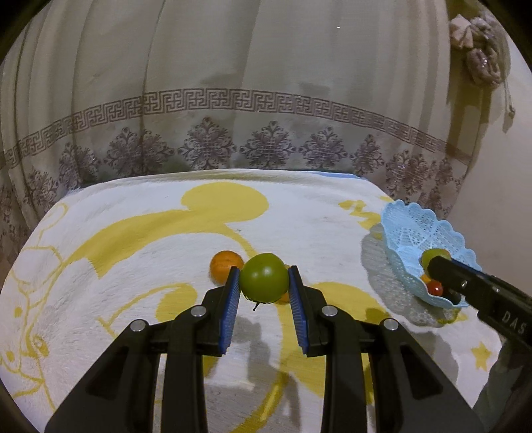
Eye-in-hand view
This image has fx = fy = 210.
With the light blue lattice basket seen at (412, 229) as the goal, is the required motion of the white plush towel seen at (124, 250) to the left or to the right in the image?
=> right
In this image, would the orange seen at (222, 260) be right or left of the light blue lattice basket seen at (412, 229)?
=> left
Against the white plush towel seen at (124, 250), is the green tomato seen at (263, 281) positioned right or left in this shot?
=> right
The orange seen at (222, 260) stays put while the green tomato seen at (263, 281) is moved to it. Is that move closer to the camera or farther from the camera?
=> farther
In terms of distance from the camera, is the white plush towel seen at (124, 250) closer or farther than the green tomato seen at (263, 281)?
=> farther
For the light blue lattice basket seen at (412, 229) to reach the green tomato seen at (263, 281), which depth direction relative to the camera is needed: farther or closer?
=> closer
